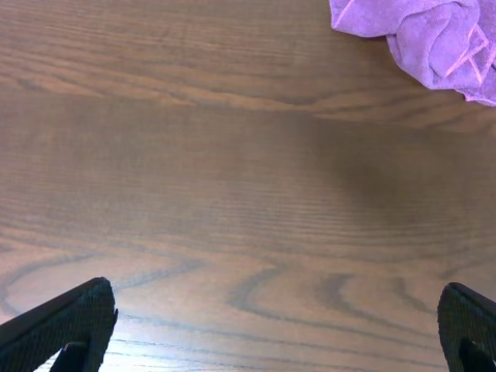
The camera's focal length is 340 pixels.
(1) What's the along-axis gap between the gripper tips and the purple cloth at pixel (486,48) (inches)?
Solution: Roughly 14.3 inches.
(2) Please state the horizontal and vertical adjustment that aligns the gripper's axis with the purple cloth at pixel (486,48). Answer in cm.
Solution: Go 25.5 centimetres to the right and 5.5 centimetres up.
